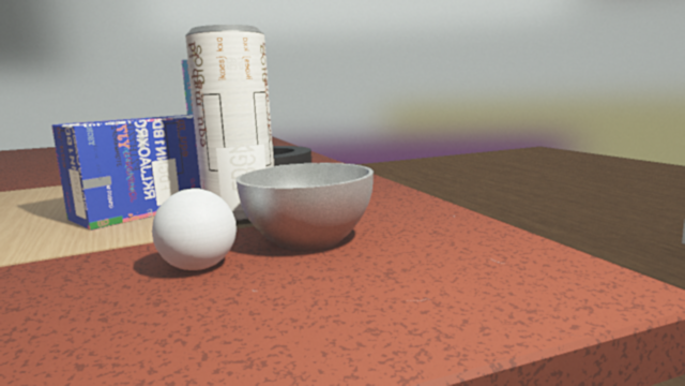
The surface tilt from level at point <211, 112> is 90°.
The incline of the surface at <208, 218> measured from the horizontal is 63°.
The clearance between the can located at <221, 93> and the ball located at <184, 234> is 0.05 metres.
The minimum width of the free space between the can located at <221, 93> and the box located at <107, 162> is 0.03 metres.
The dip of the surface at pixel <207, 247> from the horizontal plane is 78°.
